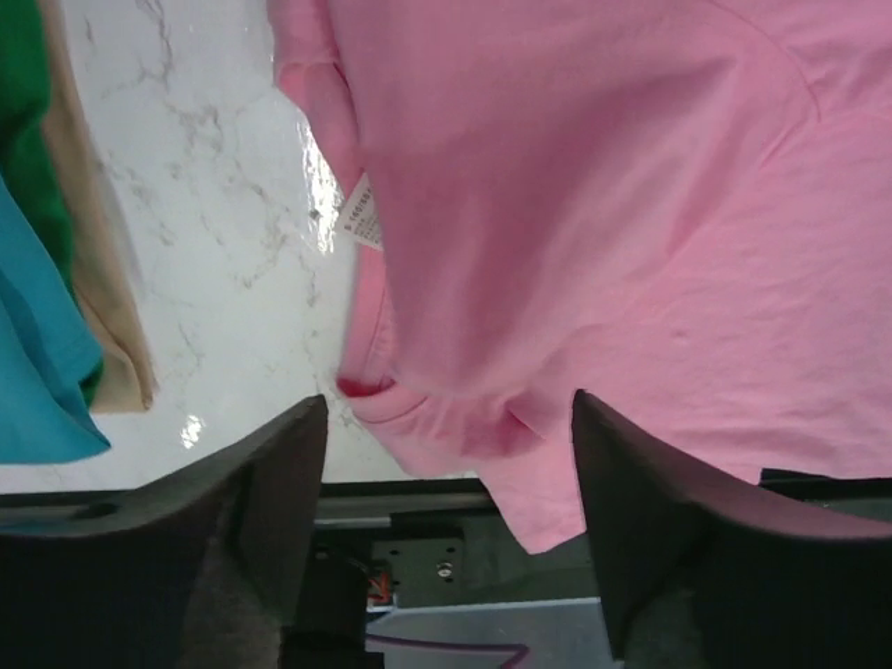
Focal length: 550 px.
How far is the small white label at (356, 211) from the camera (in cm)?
25.1
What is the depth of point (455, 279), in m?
0.250
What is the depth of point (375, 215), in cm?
24.5
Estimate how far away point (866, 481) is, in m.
0.396
